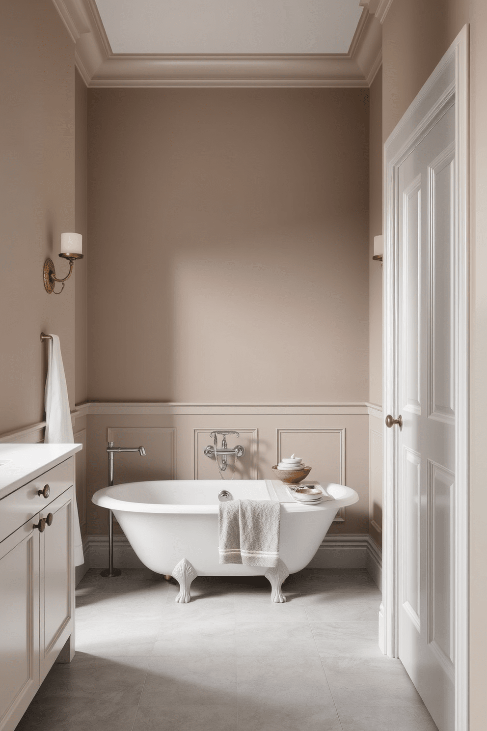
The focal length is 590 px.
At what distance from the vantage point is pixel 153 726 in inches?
80.0

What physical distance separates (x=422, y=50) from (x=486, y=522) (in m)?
1.64

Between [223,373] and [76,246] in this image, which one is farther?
[223,373]

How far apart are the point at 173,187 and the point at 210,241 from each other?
0.43 meters

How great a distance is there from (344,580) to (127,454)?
1546 mm

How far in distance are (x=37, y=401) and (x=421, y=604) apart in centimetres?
188

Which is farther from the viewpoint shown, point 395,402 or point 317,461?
point 317,461

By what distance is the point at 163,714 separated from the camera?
82.9 inches

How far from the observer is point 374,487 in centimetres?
364

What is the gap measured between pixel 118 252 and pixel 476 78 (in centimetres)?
260

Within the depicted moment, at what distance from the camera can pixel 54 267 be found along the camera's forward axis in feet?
9.64

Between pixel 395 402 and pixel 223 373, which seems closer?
pixel 395 402

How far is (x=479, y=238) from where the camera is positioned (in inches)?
63.0

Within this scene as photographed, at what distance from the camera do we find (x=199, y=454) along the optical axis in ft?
12.4

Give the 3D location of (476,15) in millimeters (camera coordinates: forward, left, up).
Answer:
(1603, -638, 956)

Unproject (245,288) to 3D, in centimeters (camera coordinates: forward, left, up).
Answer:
(376, -1, 50)

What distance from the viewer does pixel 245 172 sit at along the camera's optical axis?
377 cm

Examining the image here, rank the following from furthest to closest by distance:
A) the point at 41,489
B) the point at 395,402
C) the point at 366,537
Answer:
1. the point at 366,537
2. the point at 395,402
3. the point at 41,489

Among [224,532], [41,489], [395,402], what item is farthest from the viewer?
[224,532]

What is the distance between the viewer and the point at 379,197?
11.5 feet

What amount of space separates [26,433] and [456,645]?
1862mm

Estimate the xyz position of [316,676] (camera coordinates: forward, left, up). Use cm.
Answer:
(237, -30, -126)

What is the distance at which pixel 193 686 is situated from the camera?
2.28 metres
